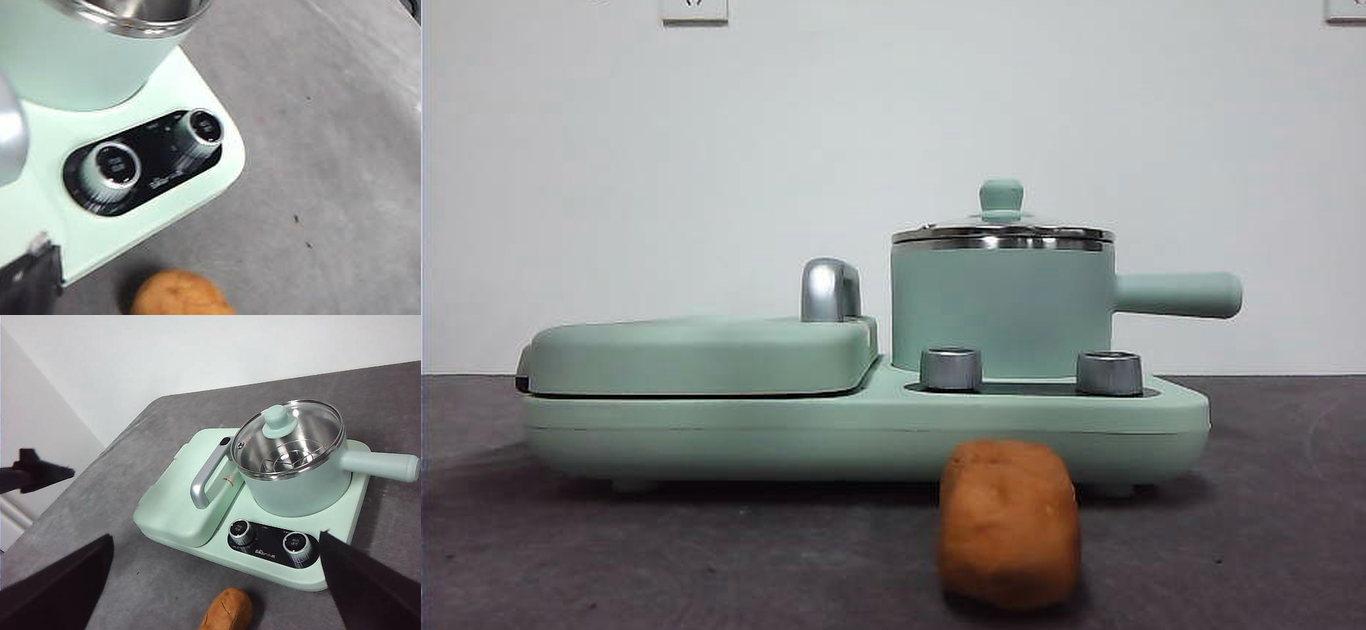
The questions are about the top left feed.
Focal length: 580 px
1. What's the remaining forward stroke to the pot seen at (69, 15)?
about 21 centimeters
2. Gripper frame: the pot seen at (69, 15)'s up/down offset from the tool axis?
1 centimeter up
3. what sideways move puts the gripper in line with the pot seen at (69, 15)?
10 centimeters to the left
